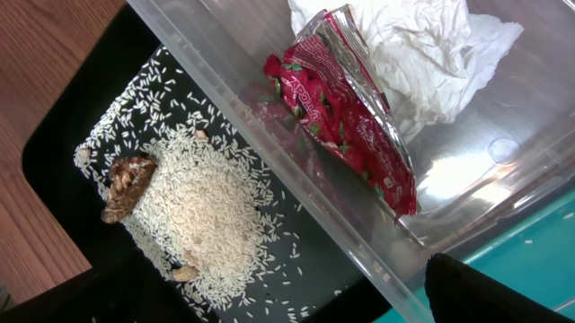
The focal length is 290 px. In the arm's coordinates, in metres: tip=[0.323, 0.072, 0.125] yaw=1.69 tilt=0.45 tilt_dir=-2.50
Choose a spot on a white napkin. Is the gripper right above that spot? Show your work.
White napkin: at (437, 46)
Where the gripper would land: (326, 195)
Gap right in the picture ≈ 0.065 m
Gap up in the picture ≈ 0.095 m
Picture right, in the arm's axes = (cos(yaw), sin(yaw)) = (cos(1.69), sin(1.69)) = (-0.119, 0.993)
Picture up, in the arm's axes = (-sin(yaw), cos(yaw)) = (-0.993, -0.119)
Move = gap right × picture right + gap up × picture up = 0.065 × (-0.119, 0.993) + 0.095 × (-0.993, -0.119) = (-0.102, 0.053) m
Goal = tip + move = (0.323, 0.072) + (-0.102, 0.053) = (0.221, 0.125) m
Length of the move = √((-0.102)² + 0.053²) = 0.115 m
Lined up (within 0.02 m)? 0.115 ≥ 0.02, so no
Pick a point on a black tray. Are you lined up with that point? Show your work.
Black tray: at (128, 44)
Where the gripper would land: (326, 195)
Gap right in the picture ≈ -0.154 m
Gap up in the picture ≈ 0.115 m
Picture right, in the arm's axes = (cos(yaw), sin(yaw)) = (cos(1.69), sin(1.69)) = (-0.119, 0.993)
Picture up, in the arm's axes = (-sin(yaw), cos(yaw)) = (-0.993, -0.119)
Move = gap right × picture right + gap up × picture up = -0.154 × (-0.119, 0.993) + 0.115 × (-0.993, -0.119) = (-0.096, -0.167) m
Goal = tip + move = (0.323, 0.072) + (-0.096, -0.167) = (0.227, -0.095) m
Length of the move = √((-0.096)² + (-0.167)²) = 0.193 m
Lined up (within 0.02 m)? 0.193 ≥ 0.02, so no
